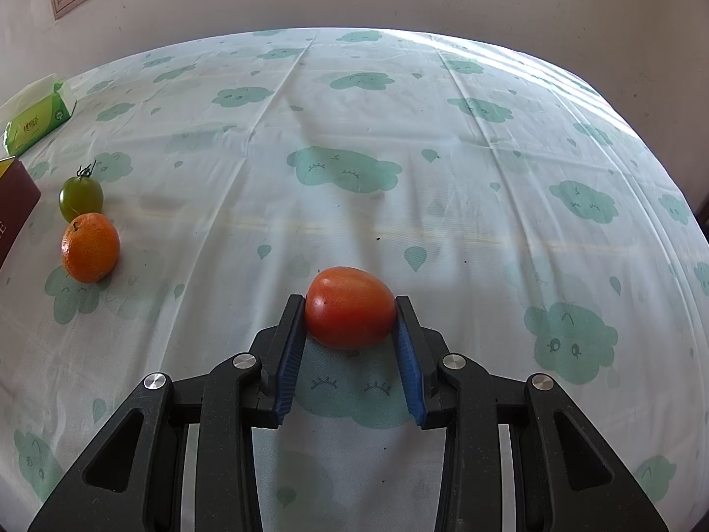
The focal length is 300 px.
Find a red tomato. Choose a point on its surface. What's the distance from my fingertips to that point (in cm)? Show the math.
Where the fingertips would meet: at (349, 308), depth ~ 12.9 cm
Red tomato: at (350, 308), depth ~ 10.2 cm
Forward = object depth - fingertip depth = 10.2 - 12.9 = -2.7 cm
Right of the fingertips ~ 0.0 cm
Down from the fingertips ~ -0.8 cm
Distance = sqrt(forward**2 + right**2 + down**2) = sqrt((-2.7)**2 + 0.0**2 + (-0.8)**2) = 2.8 cm
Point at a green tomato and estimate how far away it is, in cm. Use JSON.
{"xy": [87, 202], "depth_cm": 14.7}
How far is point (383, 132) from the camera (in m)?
0.218
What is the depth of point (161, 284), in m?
0.134
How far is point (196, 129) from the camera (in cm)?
22.7
